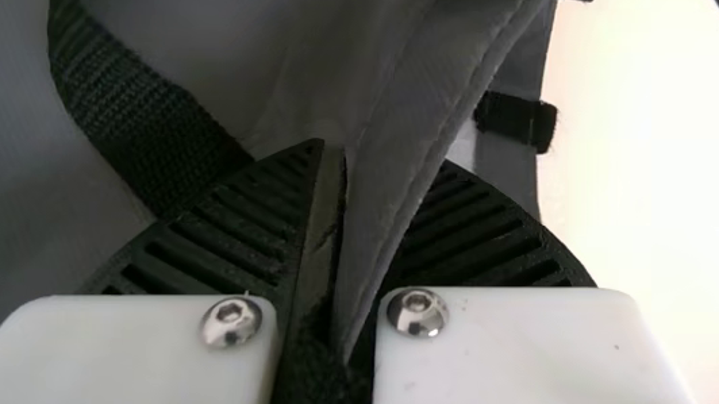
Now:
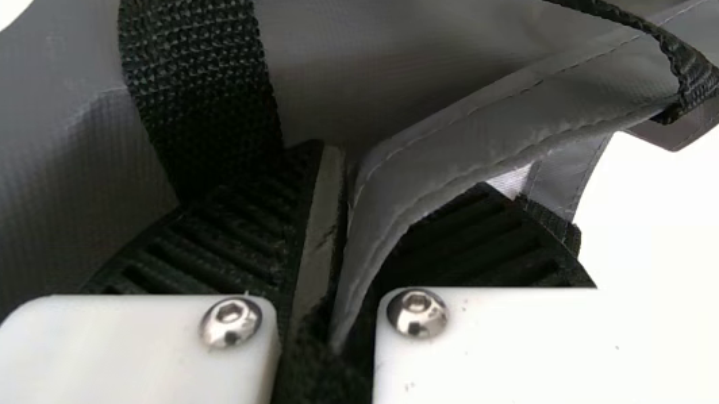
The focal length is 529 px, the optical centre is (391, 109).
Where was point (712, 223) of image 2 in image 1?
out of view
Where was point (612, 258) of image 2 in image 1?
[607, 216]
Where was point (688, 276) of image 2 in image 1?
[709, 226]
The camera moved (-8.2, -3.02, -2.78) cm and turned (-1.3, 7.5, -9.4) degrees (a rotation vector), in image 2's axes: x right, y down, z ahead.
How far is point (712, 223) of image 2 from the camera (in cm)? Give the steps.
Same point in image 1: out of view, so can't triangulate
Depth by eye ≈ 45.0 cm
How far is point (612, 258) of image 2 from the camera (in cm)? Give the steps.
Same point in image 1: (607, 216)
Lens distortion: small
Corrected for the turn = (607, 216) rotated by (1.3, -7.5, 9.4) degrees = (511, 226)
Disparity in x = 511 - 612 = -101 px
Pixels from centre = 511 - 391 = 120 px
Depth = (focal length × move right - pixels from centre × move ahead) / disparity = (529 × (-8.2) - 120 × (-2.78)) / (-101) = (-4337.8 - (-333.6)) / (-101) = -4004.2 / (-101) = 39.6 cm
